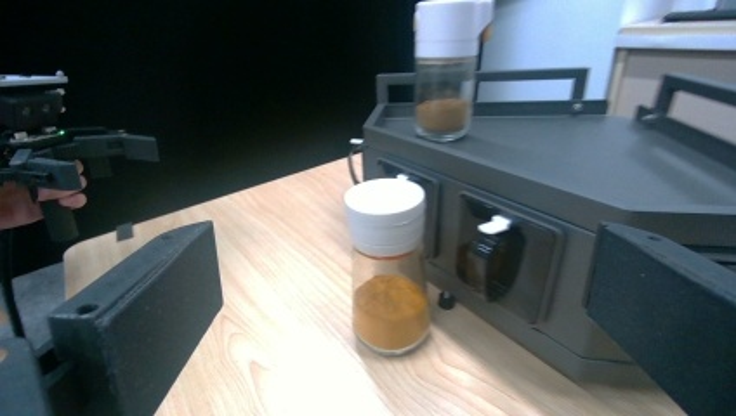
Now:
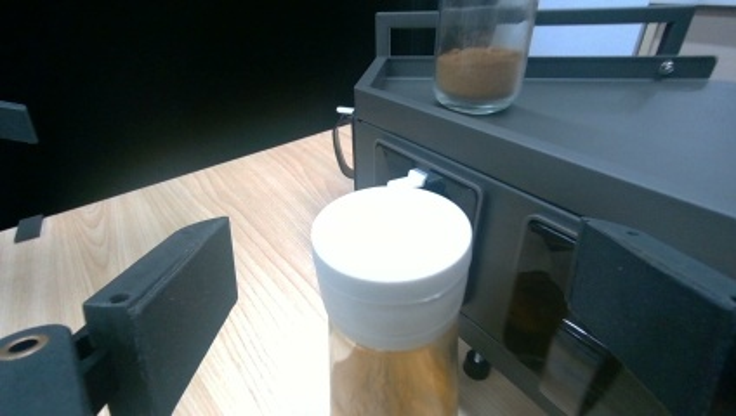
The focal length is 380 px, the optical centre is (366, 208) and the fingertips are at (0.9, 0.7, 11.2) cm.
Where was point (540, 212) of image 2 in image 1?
[466, 190]
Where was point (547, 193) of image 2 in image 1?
[472, 181]
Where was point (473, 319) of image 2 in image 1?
[439, 267]
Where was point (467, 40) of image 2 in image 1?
[435, 93]
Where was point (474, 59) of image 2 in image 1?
[439, 106]
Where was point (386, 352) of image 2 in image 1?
[383, 258]
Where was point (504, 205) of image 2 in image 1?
[450, 190]
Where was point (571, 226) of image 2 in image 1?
[481, 196]
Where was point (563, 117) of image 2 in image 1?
[501, 141]
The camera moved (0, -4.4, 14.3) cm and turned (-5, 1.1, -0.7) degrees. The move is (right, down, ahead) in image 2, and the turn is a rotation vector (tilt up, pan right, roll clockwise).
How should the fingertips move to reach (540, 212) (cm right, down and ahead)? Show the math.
In image 1: (466, 190)
Lens distortion: small
With the camera's turn undone = (466, 190) rotated by (5, -1.1, 0.7) degrees = (459, 158)
Disparity in x = 459 - 540 = -81 px
Pixels from centre = 459 - 366 = 93 px
Depth = (focal length * move right - pixels from centre * move ahead) / disparity = (380 * 0 - 93 * 14.3) / (-81) = (0 - 1329.9) / (-81) = -1329.9 / (-81) = 16.4 cm
Right of the camera = (x - centre x) * depth / focal length = (540 - 366) * 16.4 / 380 = 7.5 cm
Down from the camera = (y - centre y) * depth / focal length = (212 - 208) * 16.4 / 380 = 0.2 cm
Offset = (right, down, depth) - fingertips = (7.5, 0.2, 16.4) - (0.9, 0.7, 11.2) = (6.6, -0.5, 5.2) cm
Between the fingers? no
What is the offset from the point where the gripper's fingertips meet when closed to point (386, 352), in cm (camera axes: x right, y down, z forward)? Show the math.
In image 1: (383, 258)
Lens distortion: small
With the camera's turn undone = (383, 258) rotated by (5, -1.1, 0.7) degrees = (375, 225)
Disparity in y = 225 - 352 = -127 px
Pixels from centre = 225 - 208 = 17 px
Depth = (focal length * move down - pixels from centre * move ahead) / disparity = (380 * (-4.4) - 17 * 14.3) / (-127) = (-1672 - 243.1) / (-127) = -1915.1 / (-127) = 15.1 cm
Right of the camera = (x - centre x) * depth / focal length = (386 - 366) * 15.1 / 380 = 0.8 cm
Down from the camera = (y - centre y) * depth / focal length = (352 - 208) * 15.1 / 380 = 5.7 cm
Offset = (right, down, depth) - fingertips = (0.8, 5.7, 15.1) - (0.9, 0.7, 11.2) = (-0.1, 5.0, 3.9) cm
Between the fingers? no
